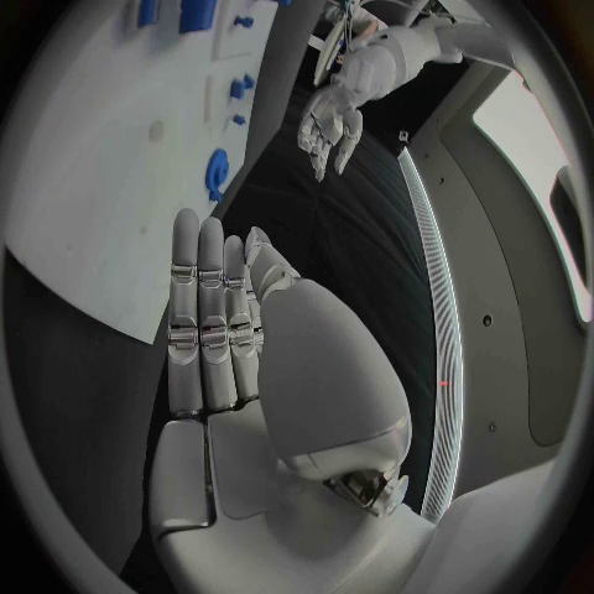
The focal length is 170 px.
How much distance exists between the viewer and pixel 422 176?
1582 mm

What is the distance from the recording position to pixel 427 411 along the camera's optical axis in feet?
2.780

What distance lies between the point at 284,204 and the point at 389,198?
1.226 meters

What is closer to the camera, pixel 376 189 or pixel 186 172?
pixel 186 172

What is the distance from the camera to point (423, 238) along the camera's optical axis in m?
1.509

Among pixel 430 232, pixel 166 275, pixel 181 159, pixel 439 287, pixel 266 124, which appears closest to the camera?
pixel 181 159

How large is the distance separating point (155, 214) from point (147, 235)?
0.067 feet

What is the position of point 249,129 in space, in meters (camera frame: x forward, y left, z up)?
(0.305, 0.099, 0.311)

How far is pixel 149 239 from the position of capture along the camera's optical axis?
0.142 metres

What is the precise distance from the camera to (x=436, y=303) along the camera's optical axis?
3.965ft

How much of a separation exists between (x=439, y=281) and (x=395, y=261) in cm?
70.4

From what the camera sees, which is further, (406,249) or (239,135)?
(406,249)

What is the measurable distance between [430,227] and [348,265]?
150.8 cm

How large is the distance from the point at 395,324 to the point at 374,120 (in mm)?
2357

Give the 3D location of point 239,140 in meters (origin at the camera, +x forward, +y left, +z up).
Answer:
(0.277, 0.109, 0.258)

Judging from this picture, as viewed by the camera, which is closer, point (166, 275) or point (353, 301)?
point (166, 275)

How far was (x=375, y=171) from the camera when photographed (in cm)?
140.8

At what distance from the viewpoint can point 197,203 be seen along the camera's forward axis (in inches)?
9.00

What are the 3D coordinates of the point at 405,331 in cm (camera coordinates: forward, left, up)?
(91.8, -72.5, -17.7)

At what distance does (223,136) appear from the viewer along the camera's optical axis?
212 mm

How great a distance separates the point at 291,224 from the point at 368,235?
553 millimetres

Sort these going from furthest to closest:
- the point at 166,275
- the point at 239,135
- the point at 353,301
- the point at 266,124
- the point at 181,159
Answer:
the point at 353,301, the point at 266,124, the point at 239,135, the point at 166,275, the point at 181,159

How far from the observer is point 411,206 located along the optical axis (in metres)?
1.660
